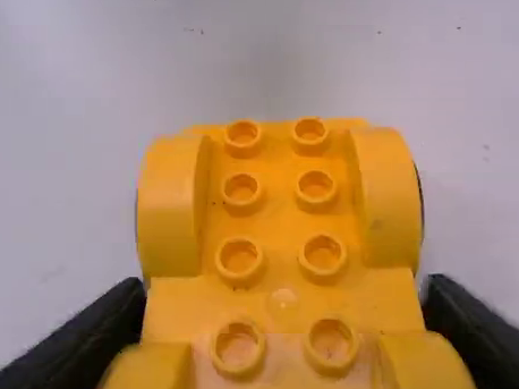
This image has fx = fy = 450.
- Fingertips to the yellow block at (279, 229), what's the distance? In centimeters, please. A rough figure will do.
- Roughly 2 cm
